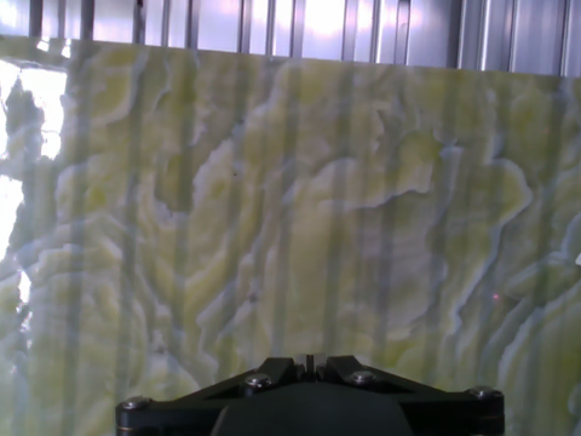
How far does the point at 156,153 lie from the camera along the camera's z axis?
0.425 meters

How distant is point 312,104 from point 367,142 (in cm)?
5.0

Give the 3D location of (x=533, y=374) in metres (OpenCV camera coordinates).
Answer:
(0.187, 0.121, 0.415)

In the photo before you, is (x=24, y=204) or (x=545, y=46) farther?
(x=24, y=204)

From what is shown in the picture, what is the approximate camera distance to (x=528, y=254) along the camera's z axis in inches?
16.13

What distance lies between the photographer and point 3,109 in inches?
16.95

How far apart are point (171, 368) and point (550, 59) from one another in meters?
0.374

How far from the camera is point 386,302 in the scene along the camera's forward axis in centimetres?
42.0

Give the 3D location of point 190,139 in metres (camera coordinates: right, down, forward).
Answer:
(-0.076, -0.060, 0.422)

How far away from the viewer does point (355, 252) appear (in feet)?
1.376

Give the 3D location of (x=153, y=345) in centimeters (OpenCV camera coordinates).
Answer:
(-10.6, 9.9, 43.4)

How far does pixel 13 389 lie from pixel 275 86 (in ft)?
1.020

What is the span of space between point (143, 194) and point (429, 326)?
0.242 meters

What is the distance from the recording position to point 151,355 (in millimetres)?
434

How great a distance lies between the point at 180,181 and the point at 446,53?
0.224 metres

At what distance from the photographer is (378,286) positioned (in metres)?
0.420

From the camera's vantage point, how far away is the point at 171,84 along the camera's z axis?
421 mm

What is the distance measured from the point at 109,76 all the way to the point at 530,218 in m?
0.338

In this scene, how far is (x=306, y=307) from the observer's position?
0.424m
